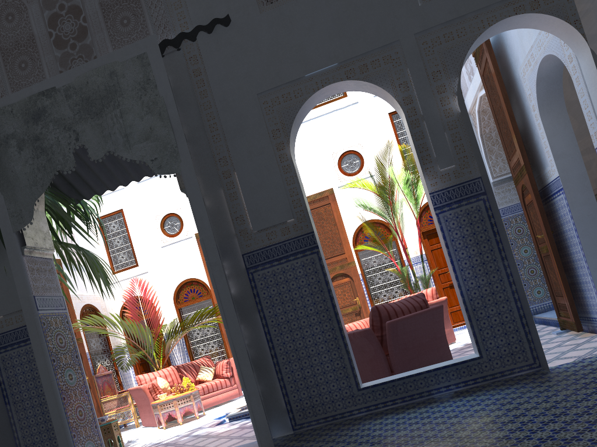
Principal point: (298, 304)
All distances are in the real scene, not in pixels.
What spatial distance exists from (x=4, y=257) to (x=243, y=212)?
64.4 inches

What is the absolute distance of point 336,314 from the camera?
9.74ft

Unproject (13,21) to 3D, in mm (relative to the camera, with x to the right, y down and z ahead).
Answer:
(-1863, -1846, 3334)

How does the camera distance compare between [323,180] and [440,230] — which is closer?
[440,230]

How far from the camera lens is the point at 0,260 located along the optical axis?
3.35m

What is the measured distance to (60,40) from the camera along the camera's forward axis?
3.27 m

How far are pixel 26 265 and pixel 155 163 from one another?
3.30 ft

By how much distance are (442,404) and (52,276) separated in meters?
2.48

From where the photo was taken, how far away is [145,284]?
8137mm

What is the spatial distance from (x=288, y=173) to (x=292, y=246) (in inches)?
17.1

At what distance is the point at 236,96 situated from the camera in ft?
10.0

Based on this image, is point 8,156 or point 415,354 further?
point 415,354

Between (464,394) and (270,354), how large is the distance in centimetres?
111

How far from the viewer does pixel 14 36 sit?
10.9ft

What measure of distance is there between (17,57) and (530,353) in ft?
12.0

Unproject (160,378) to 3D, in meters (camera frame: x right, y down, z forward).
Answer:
(-1.78, 0.96, 6.56)

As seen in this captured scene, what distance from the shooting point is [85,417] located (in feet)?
10.3

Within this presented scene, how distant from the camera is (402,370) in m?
3.50

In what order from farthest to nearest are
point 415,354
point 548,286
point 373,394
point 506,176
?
point 506,176 → point 548,286 → point 415,354 → point 373,394

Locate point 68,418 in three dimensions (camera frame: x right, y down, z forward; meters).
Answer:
(-1.35, 0.67, 2.99)

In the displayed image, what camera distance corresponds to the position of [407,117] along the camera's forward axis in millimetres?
2891

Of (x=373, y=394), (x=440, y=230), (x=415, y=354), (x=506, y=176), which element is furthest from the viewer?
(x=506, y=176)

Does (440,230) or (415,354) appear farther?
(415,354)
